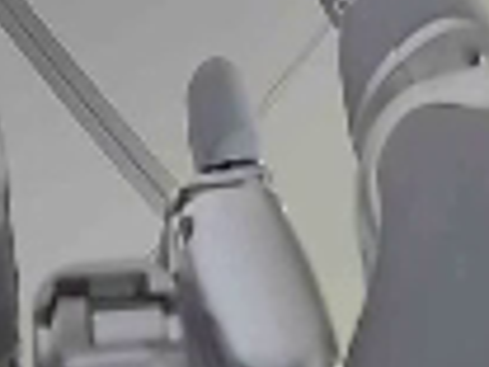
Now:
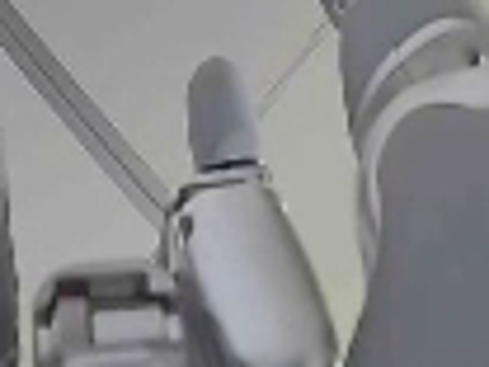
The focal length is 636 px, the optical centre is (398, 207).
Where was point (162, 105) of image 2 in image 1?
[164, 102]
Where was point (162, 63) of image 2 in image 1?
[166, 57]
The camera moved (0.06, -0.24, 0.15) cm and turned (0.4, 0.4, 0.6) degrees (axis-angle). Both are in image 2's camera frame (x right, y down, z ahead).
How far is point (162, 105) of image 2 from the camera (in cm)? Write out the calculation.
Same point in image 1: (164, 102)
Lens distortion: too large to triangulate
Estimated depth ≈ 88.4 cm
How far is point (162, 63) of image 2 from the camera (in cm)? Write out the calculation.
Same point in image 1: (166, 57)
Lens distortion: too large to triangulate
Estimated depth ≈ 89.4 cm
